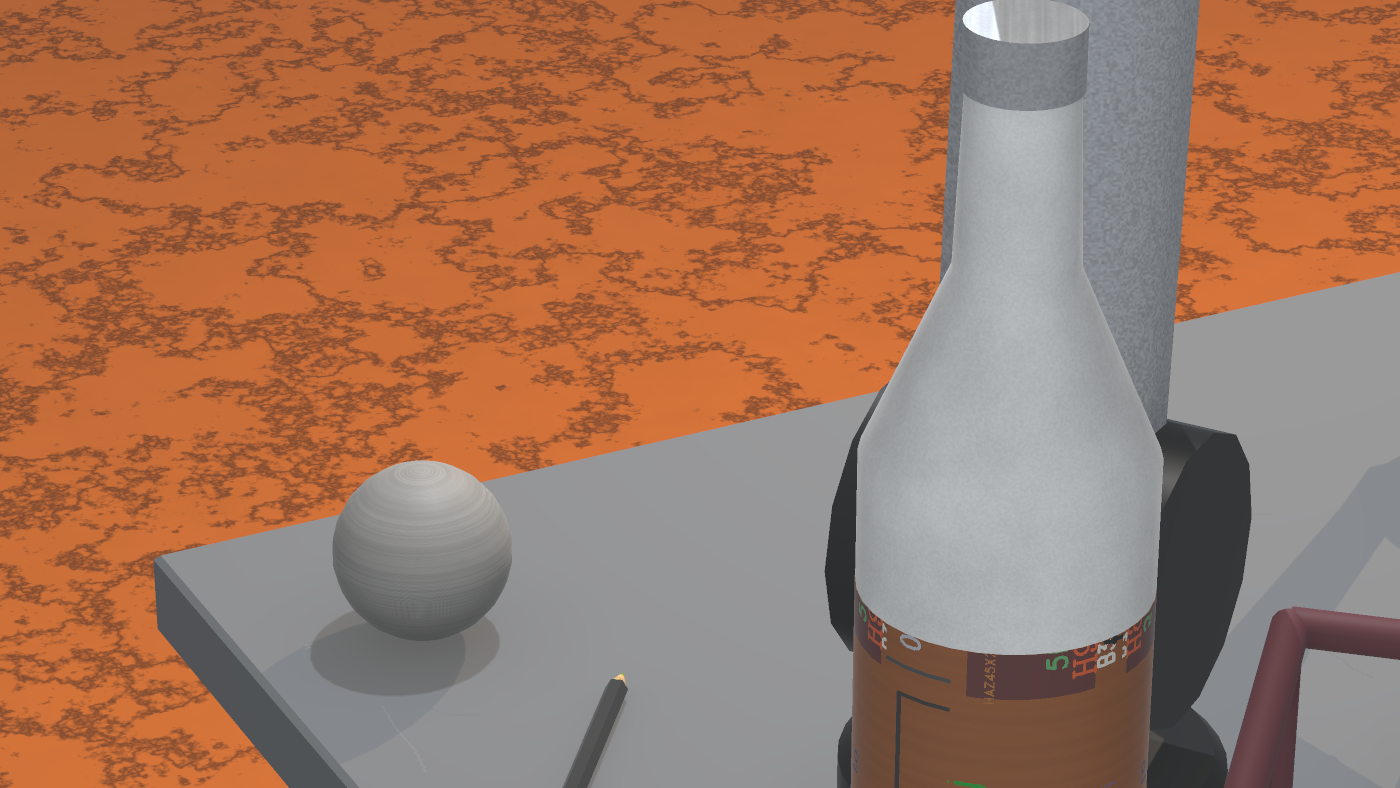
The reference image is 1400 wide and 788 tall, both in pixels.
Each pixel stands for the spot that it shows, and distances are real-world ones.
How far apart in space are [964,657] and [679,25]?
288.6 centimetres

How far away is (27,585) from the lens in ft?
9.712

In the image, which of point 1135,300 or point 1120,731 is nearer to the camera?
point 1120,731

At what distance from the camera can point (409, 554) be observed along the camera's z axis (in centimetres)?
133.5

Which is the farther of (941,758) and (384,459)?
(384,459)

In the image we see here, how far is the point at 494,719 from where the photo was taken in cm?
132.5

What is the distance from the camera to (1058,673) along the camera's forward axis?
1061mm

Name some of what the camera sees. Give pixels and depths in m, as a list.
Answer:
- bottle [1009,469]: 1.040 m

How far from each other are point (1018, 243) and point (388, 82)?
2791 millimetres

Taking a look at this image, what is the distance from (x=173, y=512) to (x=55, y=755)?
338 mm

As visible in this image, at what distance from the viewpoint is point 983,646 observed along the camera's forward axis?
1.057m

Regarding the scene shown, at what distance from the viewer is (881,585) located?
1.069m

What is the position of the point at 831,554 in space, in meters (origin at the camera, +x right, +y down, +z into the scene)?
(0.036, 0.045, 1.199)

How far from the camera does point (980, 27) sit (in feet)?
3.348

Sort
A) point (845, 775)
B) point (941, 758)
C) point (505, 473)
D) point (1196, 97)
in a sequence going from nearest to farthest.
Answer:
point (941, 758) < point (845, 775) < point (505, 473) < point (1196, 97)

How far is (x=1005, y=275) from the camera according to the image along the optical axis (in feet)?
3.402

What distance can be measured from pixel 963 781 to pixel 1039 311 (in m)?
0.123

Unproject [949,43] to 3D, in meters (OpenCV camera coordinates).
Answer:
(0.224, -0.315, 3.877)
